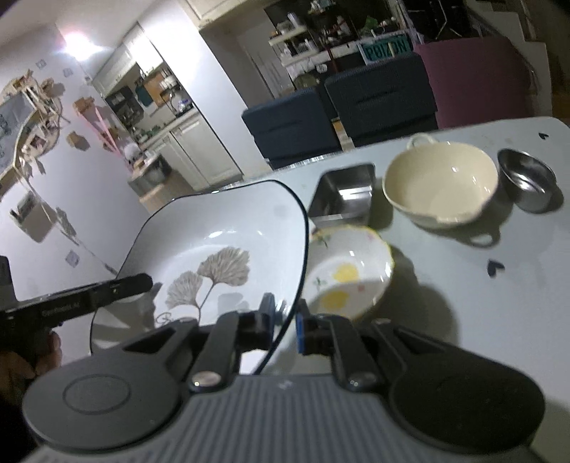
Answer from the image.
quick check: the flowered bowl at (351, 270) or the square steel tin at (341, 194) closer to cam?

the flowered bowl

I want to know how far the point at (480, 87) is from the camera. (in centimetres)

about 111.6 centimetres

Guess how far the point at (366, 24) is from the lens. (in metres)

about 1.382 metres

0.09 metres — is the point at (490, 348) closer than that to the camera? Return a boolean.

false

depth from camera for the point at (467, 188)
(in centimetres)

about 34.8 centimetres

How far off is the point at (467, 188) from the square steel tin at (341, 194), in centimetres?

about 23.6 centimetres

